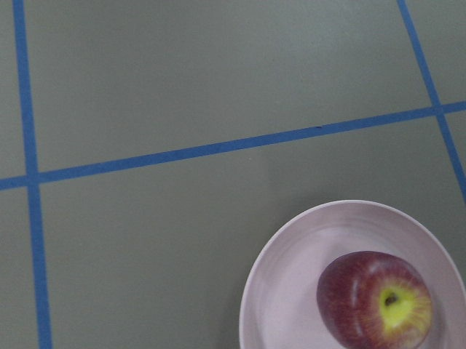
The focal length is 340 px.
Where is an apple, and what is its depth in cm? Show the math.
Location: (376, 299)
Edges: (317, 300), (431, 300)
Apparent size = 431 - 317 = 114 px
Actual size: about 8.1 cm
Depth = focal length * actual size / apparent size = 340 * 8.1 / 114 = 24.2 cm
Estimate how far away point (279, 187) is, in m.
0.320
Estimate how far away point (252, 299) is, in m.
0.278
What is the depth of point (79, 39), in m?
0.326
